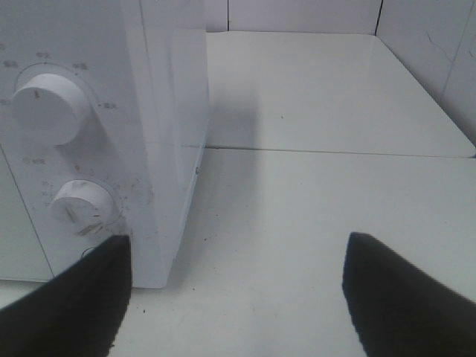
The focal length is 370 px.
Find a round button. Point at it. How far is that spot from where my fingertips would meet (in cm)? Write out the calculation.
Where the fingertips would meet: at (238, 260), depth ≈ 12.0 cm
Round button: at (52, 109), depth ≈ 20.3 cm
Forward = object depth - fingertip depth = 20.3 - 12.0 = 8.3 cm
Right of the fingertips ≈ -10.0 cm
Down from the fingertips ≈ -6.1 cm
Distance = sqrt(forward^2 + right^2 + down^2) = sqrt(8.3^2 + (-10.0)^2 + (-6.1)^2) = 14.4 cm
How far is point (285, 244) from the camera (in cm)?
37.6
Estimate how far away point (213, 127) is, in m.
0.579
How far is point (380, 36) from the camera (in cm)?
96.9
